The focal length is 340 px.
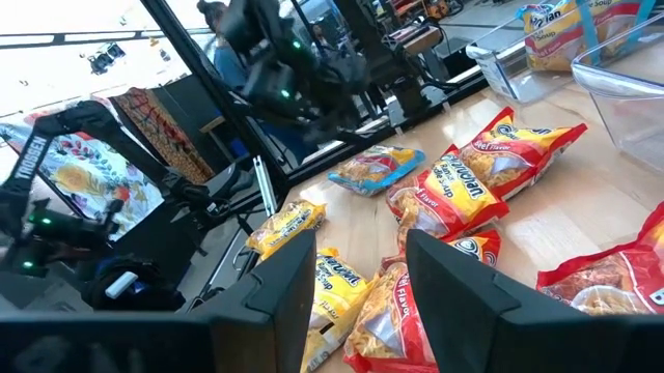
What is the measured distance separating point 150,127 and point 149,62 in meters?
0.973

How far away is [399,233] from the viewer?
36.7 centimetres

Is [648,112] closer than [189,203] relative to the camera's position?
Yes

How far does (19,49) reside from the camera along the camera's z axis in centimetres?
321.2

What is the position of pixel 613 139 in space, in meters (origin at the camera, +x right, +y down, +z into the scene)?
(0.286, -0.046, 0.337)

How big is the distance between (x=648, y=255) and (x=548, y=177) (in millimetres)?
176

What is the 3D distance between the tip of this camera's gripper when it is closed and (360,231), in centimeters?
37.5

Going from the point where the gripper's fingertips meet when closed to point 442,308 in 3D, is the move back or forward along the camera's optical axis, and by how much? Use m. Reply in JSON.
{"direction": "back", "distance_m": 0.030}

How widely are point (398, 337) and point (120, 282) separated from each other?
1.310 meters

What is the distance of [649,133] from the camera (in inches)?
10.57

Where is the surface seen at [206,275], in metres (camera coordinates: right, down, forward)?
(-1.193, 0.867, 3.243)

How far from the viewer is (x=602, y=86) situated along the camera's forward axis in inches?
10.87

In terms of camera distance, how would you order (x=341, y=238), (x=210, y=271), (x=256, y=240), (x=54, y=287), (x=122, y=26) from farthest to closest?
(x=122, y=26) > (x=210, y=271) > (x=54, y=287) > (x=256, y=240) > (x=341, y=238)

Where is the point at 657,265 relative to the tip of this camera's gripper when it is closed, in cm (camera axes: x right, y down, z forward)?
(17.6, 2.8, 8.2)

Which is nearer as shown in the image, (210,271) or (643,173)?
(643,173)

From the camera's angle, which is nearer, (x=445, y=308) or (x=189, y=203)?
(x=445, y=308)

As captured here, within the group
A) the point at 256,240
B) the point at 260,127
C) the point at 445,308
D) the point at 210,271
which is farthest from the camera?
the point at 210,271

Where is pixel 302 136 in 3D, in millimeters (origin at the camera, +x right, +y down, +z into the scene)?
(-44, -76, 521)

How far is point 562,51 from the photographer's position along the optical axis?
1.621 ft

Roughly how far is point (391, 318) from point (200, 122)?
4.366 m

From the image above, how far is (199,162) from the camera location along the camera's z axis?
160.91 inches

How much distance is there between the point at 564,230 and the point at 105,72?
15.130 feet

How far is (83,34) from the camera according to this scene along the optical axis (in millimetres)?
3636

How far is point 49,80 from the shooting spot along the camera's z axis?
10.881 feet

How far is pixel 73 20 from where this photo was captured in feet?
11.778

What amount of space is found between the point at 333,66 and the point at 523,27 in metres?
0.312

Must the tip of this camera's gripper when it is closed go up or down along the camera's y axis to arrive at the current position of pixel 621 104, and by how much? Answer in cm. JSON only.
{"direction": "up", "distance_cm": 8.5}
